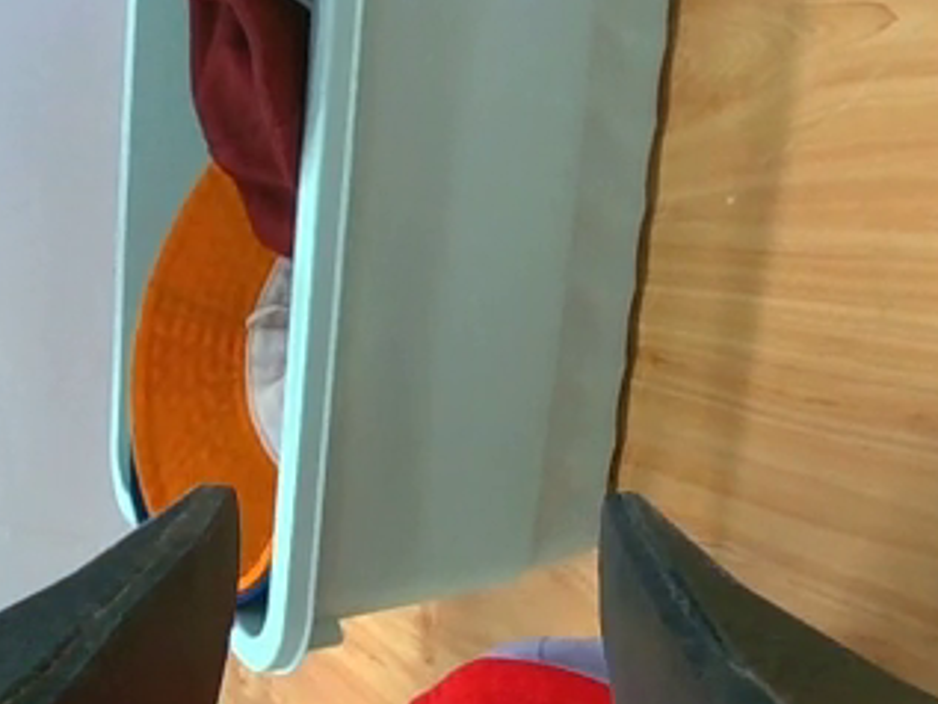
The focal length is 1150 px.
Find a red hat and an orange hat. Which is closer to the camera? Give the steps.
Red hat: at (247, 22), depth ≈ 32.3 cm
Orange hat: at (193, 433), depth ≈ 48.2 cm
Depths: 32.3 < 48.2
Answer: red hat
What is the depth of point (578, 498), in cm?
43.3
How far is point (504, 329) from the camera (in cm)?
39.1
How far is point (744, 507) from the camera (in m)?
0.386
